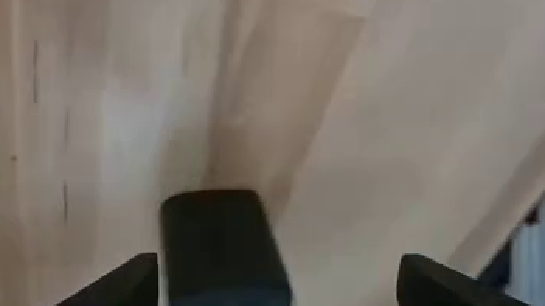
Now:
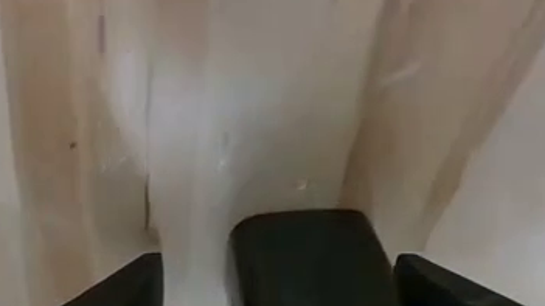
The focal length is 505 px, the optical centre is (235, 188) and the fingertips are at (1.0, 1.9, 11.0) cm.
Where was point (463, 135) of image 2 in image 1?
[290, 158]
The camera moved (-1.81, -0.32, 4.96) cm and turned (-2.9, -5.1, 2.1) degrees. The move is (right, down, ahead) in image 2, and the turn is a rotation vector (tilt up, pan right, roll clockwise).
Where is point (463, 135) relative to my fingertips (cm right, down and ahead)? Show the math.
In image 1: (290, 158)
Lens distortion: small
With the camera's turn undone = (290, 158) rotated by (2.9, 5.1, -2.1) degrees = (335, 129)
Parallax in x = 335 - 463 = -128 px
Pixels from centre = 335 - 235 = 100 px
Depth = (focal length · move right - pixels from centre · move ahead) / parallax = (505 · (-1.81) - 100 · 4.96) / (-128) = (-914.05 - 496) / (-128) = -1410.05 / (-128) = 11.0 cm
Right of the camera = (x - centre x) · depth / focal length = (463 - 235) · 11.0 / 505 = 5.0 cm
Down from the camera = (y - centre y) · depth / focal length = (135 - 188) · 11.0 / 505 = -1.2 cm
From the fingertips = (right, down, depth) - fingertips = (5.0, -1.2, 11.0) - (1.0, 1.9, 11.0) = (4.0, -3.1, 0.0) cm
Between the fingers? no
